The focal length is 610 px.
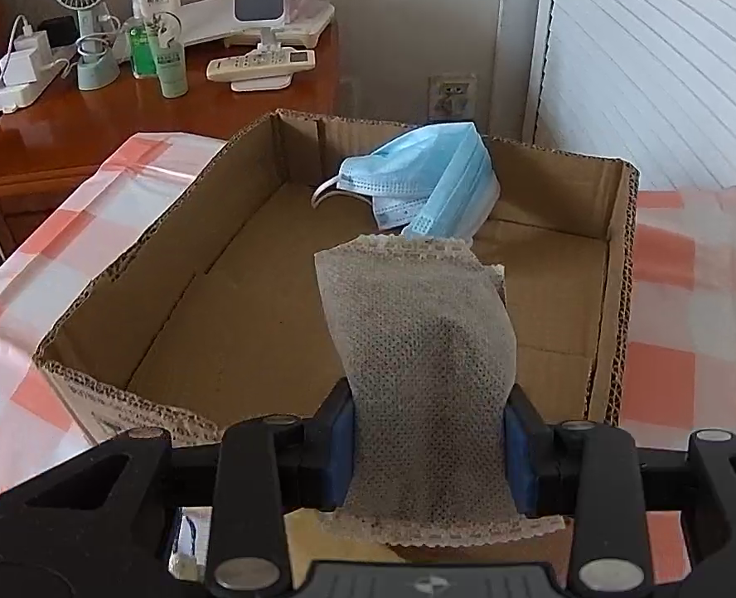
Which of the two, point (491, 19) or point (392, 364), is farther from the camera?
point (491, 19)

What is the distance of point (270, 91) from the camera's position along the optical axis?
716mm

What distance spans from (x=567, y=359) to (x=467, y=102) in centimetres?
83.3

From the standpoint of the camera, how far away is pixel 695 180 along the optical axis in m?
0.521

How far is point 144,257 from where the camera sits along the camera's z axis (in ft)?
1.075

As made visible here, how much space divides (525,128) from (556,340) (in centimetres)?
80.6

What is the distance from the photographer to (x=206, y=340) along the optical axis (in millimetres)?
349

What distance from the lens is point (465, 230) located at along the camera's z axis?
36.5cm

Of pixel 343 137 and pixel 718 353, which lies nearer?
pixel 718 353

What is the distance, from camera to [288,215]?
0.428 m

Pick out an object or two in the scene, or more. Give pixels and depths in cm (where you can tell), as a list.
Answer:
- grey mesh pouch (428, 348)
- open cardboard box (121, 323): 31.8 cm
- wooden nightstand (162, 124)
- blue face mask (428, 182): 38.2 cm

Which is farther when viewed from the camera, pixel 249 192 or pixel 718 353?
pixel 249 192

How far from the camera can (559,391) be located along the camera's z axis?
0.990 feet

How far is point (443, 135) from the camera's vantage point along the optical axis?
372 mm

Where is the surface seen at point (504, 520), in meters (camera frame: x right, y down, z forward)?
(0.030, 0.052, 0.134)

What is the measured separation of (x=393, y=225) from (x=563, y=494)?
327 millimetres

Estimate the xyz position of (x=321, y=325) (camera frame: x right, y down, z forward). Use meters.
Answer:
(-0.027, 0.016, 0.354)

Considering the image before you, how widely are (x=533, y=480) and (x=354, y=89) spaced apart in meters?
1.023
